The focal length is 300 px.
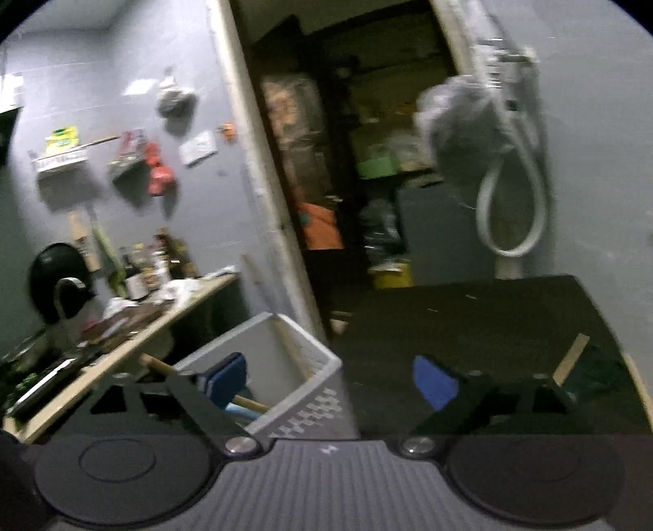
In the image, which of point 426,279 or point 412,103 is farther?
point 412,103

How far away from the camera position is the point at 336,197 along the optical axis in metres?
1.737

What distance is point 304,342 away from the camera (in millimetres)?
273

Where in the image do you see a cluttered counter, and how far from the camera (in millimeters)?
(123, 351), 725 millimeters

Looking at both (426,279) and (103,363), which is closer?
(103,363)

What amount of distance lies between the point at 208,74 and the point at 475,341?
1.163 m

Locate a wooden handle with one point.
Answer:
(249, 402)

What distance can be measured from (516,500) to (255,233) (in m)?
1.095

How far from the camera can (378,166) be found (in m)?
1.945

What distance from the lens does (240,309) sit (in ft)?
4.079

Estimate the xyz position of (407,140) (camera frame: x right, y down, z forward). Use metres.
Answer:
(0.526, -0.983, 1.897)

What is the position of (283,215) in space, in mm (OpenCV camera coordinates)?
(-168, -237, 1047)

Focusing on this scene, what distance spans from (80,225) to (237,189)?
0.782 m

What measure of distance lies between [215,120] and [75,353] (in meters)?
1.013

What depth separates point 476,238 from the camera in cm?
108.7

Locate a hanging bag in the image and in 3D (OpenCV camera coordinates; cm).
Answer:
(461, 135), at (27.3, -30.9, 54.2)

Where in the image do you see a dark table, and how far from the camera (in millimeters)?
(469, 319), 477 millimeters

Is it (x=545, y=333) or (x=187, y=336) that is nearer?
(x=545, y=333)

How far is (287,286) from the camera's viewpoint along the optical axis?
1.105m

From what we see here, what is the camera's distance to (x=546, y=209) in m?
0.587

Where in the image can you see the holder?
[294,360]

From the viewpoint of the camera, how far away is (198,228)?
1.154m
